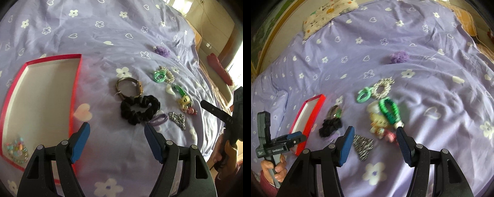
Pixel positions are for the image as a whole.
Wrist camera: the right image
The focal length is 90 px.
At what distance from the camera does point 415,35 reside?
34.9 cm

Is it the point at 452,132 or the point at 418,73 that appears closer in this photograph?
the point at 452,132

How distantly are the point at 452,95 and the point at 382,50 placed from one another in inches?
14.84

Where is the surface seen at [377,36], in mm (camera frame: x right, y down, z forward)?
(14, -355, 398)

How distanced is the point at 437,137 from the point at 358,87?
0.27 meters

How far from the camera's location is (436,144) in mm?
114

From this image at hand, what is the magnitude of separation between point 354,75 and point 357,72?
0.095 ft

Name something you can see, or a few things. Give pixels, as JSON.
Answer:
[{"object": "floral-patterned pillow", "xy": [326, 11]}]

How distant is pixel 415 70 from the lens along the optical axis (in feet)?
0.82

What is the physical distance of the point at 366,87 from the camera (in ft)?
0.84

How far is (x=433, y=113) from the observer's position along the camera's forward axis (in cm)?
15.3

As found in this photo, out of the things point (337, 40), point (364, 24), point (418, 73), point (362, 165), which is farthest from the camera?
point (337, 40)

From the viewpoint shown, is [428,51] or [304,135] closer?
[304,135]

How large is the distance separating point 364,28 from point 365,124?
1.604 feet

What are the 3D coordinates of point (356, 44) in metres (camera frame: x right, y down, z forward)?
(-0.101, -0.340, 0.447)

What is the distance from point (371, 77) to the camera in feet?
1.04

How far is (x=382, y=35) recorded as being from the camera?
15.29 inches

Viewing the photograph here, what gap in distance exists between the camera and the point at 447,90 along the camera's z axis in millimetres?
169
